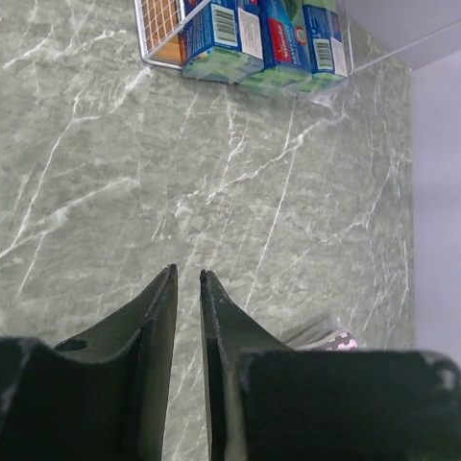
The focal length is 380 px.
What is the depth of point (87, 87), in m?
0.378
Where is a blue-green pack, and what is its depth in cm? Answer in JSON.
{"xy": [220, 42], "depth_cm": 38.2}
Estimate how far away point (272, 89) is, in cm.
49.4
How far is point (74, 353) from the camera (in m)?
0.069
